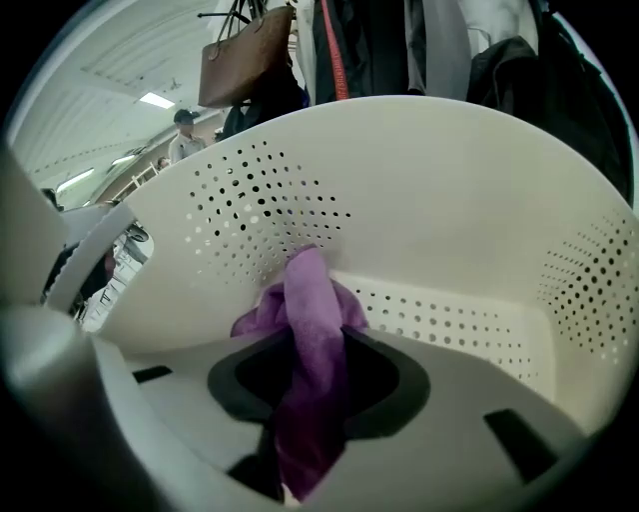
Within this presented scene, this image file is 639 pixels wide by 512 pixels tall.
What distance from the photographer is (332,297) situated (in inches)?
4.07

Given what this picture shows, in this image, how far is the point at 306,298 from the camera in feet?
0.327

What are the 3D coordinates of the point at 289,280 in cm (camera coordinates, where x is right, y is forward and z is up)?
(-2.1, 10.5, -1.9)

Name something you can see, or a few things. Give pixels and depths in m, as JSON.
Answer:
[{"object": "purple towel", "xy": [312, 330], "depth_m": 0.092}]

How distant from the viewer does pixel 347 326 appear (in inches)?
3.84

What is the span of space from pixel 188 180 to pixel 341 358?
0.519 feet

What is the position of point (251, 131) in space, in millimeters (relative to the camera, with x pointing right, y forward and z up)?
(-44, 78, 80)

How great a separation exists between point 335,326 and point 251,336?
5.5 cm

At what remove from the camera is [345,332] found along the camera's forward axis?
0.299 ft

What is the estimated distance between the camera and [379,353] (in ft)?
0.210

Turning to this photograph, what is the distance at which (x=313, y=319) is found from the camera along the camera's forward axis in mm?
94

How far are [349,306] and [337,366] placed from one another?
4.3 cm

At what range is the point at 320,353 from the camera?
3.49 inches

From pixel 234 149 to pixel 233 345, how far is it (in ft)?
0.410

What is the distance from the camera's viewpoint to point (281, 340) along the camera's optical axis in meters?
0.081

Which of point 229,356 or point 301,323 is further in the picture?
point 301,323
